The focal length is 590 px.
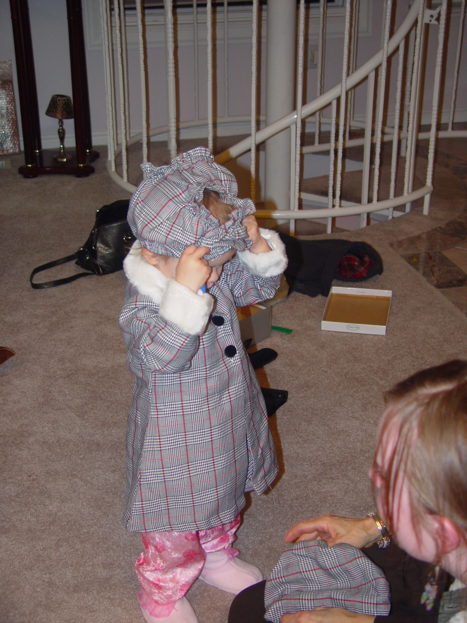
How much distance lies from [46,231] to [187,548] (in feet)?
6.35

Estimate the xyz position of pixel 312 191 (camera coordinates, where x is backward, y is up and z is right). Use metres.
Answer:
(-3.38, 0.69, 0.45)

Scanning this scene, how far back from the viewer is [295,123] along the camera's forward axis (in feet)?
7.93

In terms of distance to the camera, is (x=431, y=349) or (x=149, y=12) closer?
(x=431, y=349)

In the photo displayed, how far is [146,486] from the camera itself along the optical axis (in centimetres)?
100

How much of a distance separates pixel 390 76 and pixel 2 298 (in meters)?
3.04

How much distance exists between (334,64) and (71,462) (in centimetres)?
349

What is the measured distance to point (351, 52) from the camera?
3.32 m

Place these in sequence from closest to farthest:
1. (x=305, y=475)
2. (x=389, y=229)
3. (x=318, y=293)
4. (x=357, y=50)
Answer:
(x=305, y=475) < (x=318, y=293) < (x=389, y=229) < (x=357, y=50)

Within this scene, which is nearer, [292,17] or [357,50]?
[292,17]

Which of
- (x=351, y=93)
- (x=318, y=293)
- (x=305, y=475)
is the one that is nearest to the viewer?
(x=305, y=475)

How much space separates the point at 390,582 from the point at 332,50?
149 inches

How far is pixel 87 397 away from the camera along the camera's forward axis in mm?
1612

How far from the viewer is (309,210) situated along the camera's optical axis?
97.3 inches

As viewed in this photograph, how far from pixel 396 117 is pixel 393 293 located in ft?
2.82

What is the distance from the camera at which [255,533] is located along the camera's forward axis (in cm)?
124

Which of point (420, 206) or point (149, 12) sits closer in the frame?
point (420, 206)

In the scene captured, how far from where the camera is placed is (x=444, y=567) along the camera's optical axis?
70 cm

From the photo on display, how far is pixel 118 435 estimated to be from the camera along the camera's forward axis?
1484 mm

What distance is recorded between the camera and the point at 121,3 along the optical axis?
2.71m

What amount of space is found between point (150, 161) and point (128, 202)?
2.93ft

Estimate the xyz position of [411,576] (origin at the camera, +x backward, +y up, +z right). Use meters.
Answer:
(-0.86, -0.39, 0.26)

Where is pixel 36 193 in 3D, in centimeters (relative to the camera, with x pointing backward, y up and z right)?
(-310, 62, -103)
